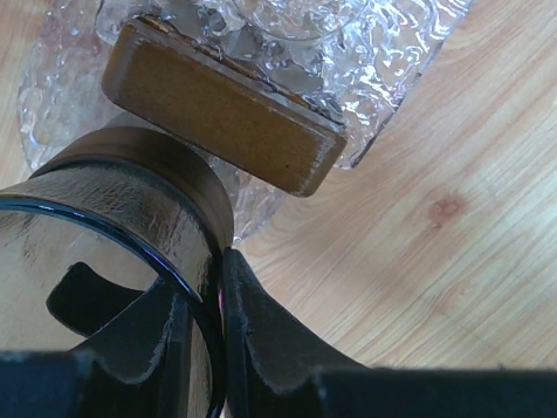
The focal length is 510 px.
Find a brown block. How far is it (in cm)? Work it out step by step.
Location: (167, 82)
Opposite edges: (112, 51), (333, 164)
Apparent size = √((333 − 112)² + (164 − 51)²) = 248 px
Real size ≈ 5.8 cm
Depth = focal length × real size ÷ apparent size = 510 × 5.8 ÷ 248 = 11.9 cm
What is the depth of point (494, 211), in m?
0.21
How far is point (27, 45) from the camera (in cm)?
20.1
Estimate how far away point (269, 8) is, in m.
0.17
